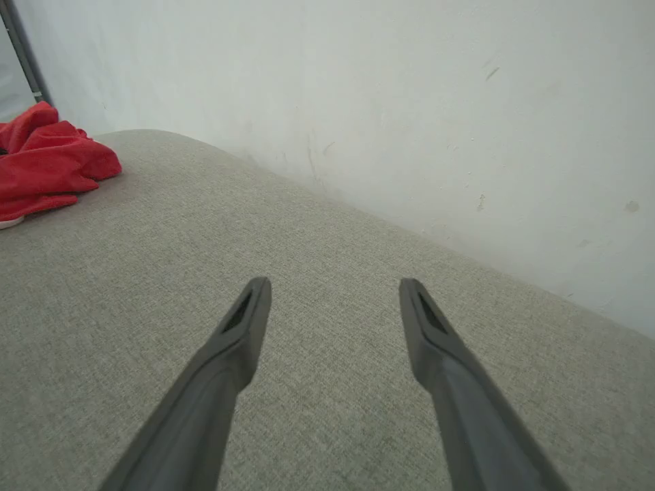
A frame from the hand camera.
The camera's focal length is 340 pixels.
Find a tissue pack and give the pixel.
Tissue pack not found.
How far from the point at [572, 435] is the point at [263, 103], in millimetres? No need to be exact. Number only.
556
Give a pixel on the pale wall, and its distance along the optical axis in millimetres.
[447, 102], 352 mm
